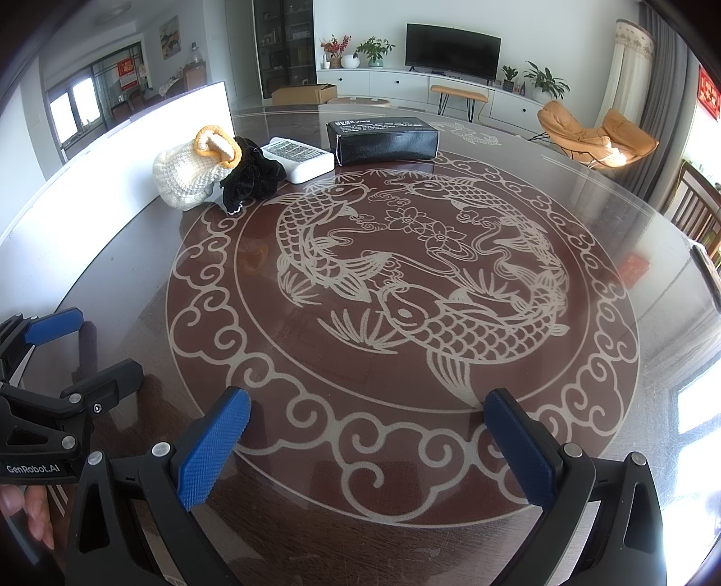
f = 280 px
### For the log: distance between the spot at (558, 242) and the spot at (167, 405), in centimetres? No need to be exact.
29

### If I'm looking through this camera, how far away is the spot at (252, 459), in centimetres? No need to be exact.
10

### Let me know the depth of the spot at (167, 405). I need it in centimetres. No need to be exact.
11

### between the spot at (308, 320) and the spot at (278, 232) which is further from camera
spot at (278, 232)

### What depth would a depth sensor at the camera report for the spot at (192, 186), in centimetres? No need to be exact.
17

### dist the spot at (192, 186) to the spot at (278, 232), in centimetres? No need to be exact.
9

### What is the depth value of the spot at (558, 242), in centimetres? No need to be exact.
18

